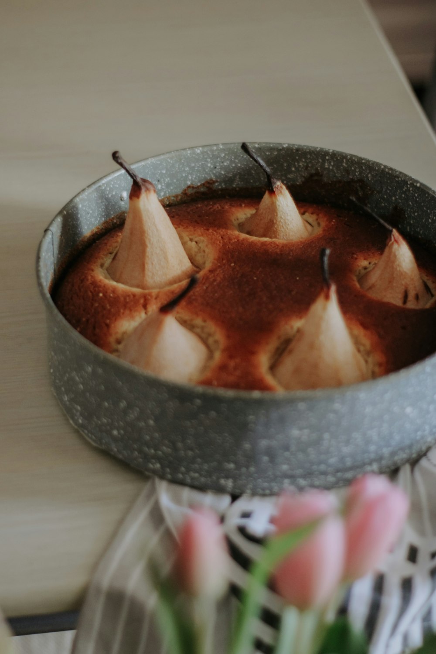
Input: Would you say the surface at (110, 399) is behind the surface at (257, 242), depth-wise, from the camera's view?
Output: No
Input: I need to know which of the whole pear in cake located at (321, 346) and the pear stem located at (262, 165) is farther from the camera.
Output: pear stem
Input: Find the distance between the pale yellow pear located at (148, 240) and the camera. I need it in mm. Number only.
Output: 672
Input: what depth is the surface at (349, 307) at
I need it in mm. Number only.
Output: 654
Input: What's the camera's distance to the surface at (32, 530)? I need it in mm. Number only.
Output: 599
